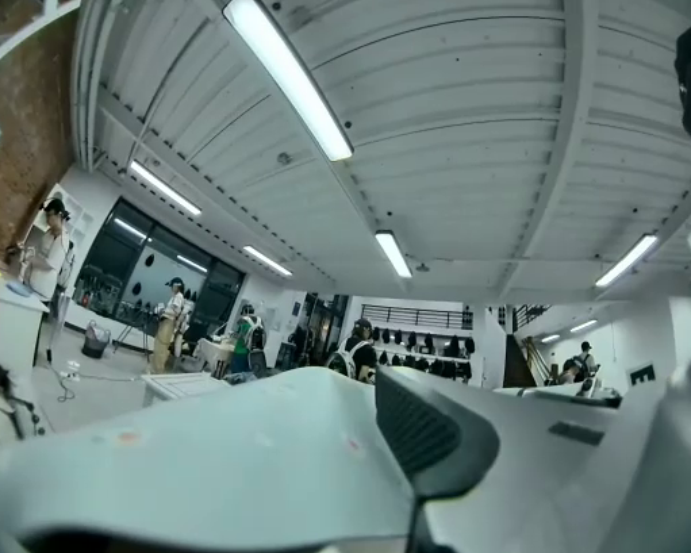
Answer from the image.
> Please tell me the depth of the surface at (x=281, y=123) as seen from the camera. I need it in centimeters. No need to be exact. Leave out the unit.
152
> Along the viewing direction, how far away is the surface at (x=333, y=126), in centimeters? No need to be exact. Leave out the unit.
111
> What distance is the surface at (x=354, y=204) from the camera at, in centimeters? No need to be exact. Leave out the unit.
208
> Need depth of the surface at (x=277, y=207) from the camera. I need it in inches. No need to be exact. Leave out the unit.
109
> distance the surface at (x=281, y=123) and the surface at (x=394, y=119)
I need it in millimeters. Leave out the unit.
982
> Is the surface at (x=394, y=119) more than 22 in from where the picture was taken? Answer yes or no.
yes
